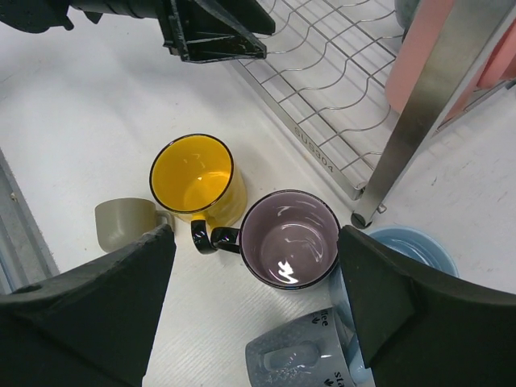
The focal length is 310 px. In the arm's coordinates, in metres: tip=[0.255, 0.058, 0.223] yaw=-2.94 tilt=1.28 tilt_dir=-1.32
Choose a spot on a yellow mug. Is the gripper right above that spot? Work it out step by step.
Yellow mug: pixel (196, 179)
Going straight down, the gripper lands at: (288, 283)
Offset right in the picture ≈ -0.111 m
Offset up in the picture ≈ 0.128 m
Picture right, in the arm's axes = (cos(yaw), sin(yaw)) = (cos(-2.94), sin(-2.94)) = (-0.980, -0.200)
Picture up, in the arm's axes = (-sin(yaw), cos(yaw)) = (0.200, -0.980)
Move = offset right * picture right + offset up * picture up = -0.111 * (-0.980, -0.200) + 0.128 * (0.200, -0.980) = (0.134, -0.103) m
New position = tip + move = (0.255, 0.058) + (0.134, -0.103) = (0.389, -0.045) m
Distance to move = sqrt(0.134^2 + (-0.103)^2) = 0.169 m
Lined up (within 0.02 m)? 0.169 >= 0.02, so no
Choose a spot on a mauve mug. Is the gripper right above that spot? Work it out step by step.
Mauve mug: pixel (287, 235)
Going straight down, the gripper lands at: (288, 283)
Offset right in the picture ≈ 0.001 m
Offset up in the picture ≈ 0.051 m
Picture right, in the arm's axes = (cos(yaw), sin(yaw)) = (cos(-2.94), sin(-2.94)) = (-0.980, -0.200)
Picture up, in the arm's axes = (-sin(yaw), cos(yaw)) = (0.200, -0.980)
Move = offset right * picture right + offset up * picture up = 0.001 * (-0.980, -0.200) + 0.051 * (0.200, -0.980) = (0.009, -0.050) m
New position = tip + move = (0.255, 0.058) + (0.009, -0.050) = (0.264, 0.008) m
Distance to move = sqrt(0.009^2 + (-0.050)^2) = 0.051 m
Lined up (within 0.02 m)? 0.051 >= 0.02, so no
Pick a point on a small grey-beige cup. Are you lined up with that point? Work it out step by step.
Small grey-beige cup: pixel (122, 219)
Going straight down, the gripper lands at: (288, 283)
Offset right in the picture ≈ -0.172 m
Offset up in the picture ≈ 0.064 m
Picture right, in the arm's axes = (cos(yaw), sin(yaw)) = (cos(-2.94), sin(-2.94)) = (-0.980, -0.200)
Picture up, in the arm's axes = (-sin(yaw), cos(yaw)) = (0.200, -0.980)
Move = offset right * picture right + offset up * picture up = -0.172 * (-0.980, -0.200) + 0.064 * (0.200, -0.980) = (0.181, -0.028) m
New position = tip + move = (0.255, 0.058) + (0.181, -0.028) = (0.436, 0.030) m
Distance to move = sqrt(0.181^2 + (-0.028)^2) = 0.183 m
Lined up (within 0.02 m)? 0.183 >= 0.02, so no
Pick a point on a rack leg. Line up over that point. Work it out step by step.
Rack leg: pixel (476, 24)
Going straight down, the gripper lands at: (288, 283)
Offset right in the picture ≈ 0.091 m
Offset up in the picture ≈ 0.063 m
Picture right, in the arm's axes = (cos(yaw), sin(yaw)) = (cos(-2.94), sin(-2.94)) = (-0.980, -0.200)
Picture up, in the arm's axes = (-sin(yaw), cos(yaw)) = (0.200, -0.980)
Move = offset right * picture right + offset up * picture up = 0.091 * (-0.980, -0.200) + 0.063 * (0.200, -0.980) = (-0.077, -0.080) m
New position = tip + move = (0.255, 0.058) + (-0.077, -0.080) = (0.178, -0.022) m
Distance to move = sqrt((-0.077)^2 + (-0.080)^2) = 0.111 m
Lined up before the move (within 0.02 m)? 0.111 >= 0.02, so no
